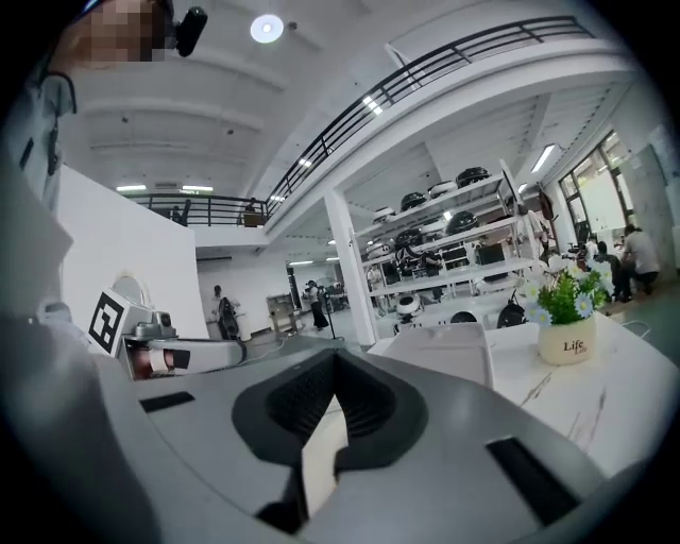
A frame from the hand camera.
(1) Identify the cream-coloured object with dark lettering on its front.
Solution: It is a flower pot holding a leafy plant with daisy-like flowers.
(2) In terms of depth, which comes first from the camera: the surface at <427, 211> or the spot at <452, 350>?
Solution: The spot at <452, 350>.
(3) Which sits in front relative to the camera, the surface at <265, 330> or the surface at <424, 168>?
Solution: The surface at <424, 168>.
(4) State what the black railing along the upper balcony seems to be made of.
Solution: The railing seems to be made of metal.
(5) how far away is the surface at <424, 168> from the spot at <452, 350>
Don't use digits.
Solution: Eleven feet.
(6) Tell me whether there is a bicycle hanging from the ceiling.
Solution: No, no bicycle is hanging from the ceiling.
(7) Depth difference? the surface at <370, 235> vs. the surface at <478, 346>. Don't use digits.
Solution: Seven feet.
